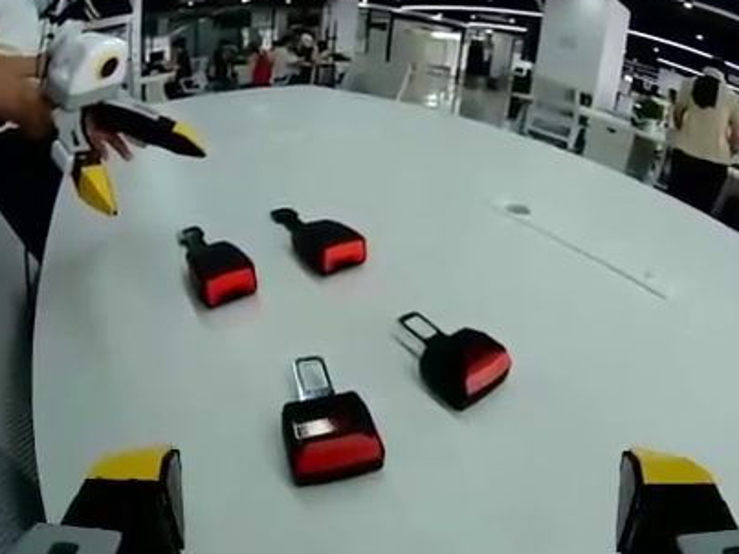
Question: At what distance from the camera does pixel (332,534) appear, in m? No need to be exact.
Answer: 0.17

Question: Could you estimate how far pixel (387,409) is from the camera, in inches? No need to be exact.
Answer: 9

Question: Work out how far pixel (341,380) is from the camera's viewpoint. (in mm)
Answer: 259

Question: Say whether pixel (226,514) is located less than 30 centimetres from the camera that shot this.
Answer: Yes.

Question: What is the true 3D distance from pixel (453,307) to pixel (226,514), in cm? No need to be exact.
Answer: 25

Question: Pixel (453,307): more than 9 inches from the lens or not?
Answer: Yes.

